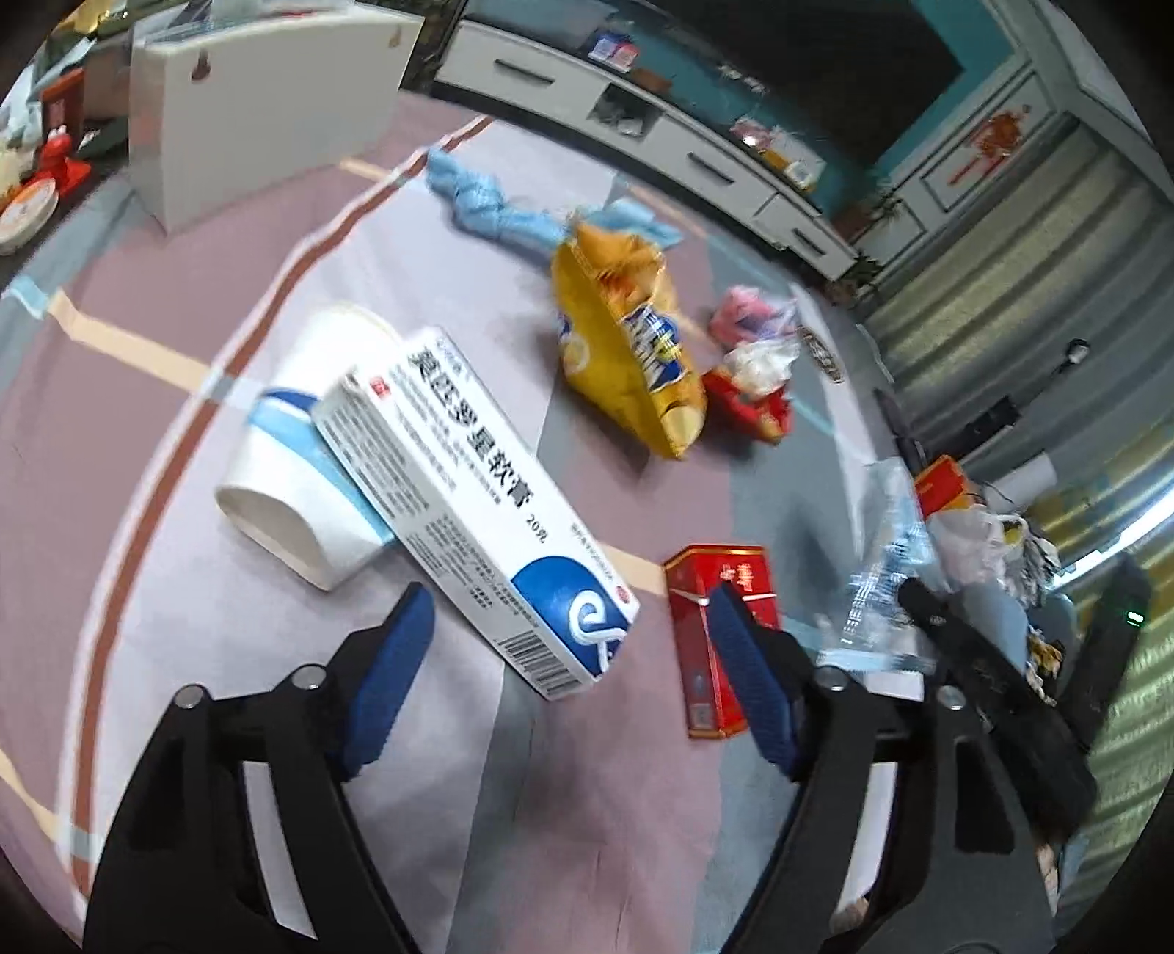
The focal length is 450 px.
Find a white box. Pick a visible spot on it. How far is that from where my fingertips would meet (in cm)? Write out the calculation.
Where the fingertips would meet: at (569, 589), depth ~ 13.1 cm
White box: at (413, 425), depth ~ 12.1 cm
Ahead = object depth - fingertip depth = 12.1 - 13.1 = -1.0 cm
Right of the fingertips ~ -4.4 cm
Down from the fingertips ~ -4.8 cm
Total distance = sqrt(ahead**2 + right**2 + down**2) = sqrt((-1.0)**2 + (-4.4)**2 + (-4.8)**2) = 6.6 cm
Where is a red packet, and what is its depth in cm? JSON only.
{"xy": [698, 568], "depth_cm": 19.4}
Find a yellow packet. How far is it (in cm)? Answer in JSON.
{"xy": [625, 359], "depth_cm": 19.8}
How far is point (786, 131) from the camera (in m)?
1.453
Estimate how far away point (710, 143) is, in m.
1.385
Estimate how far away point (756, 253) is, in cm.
181.2
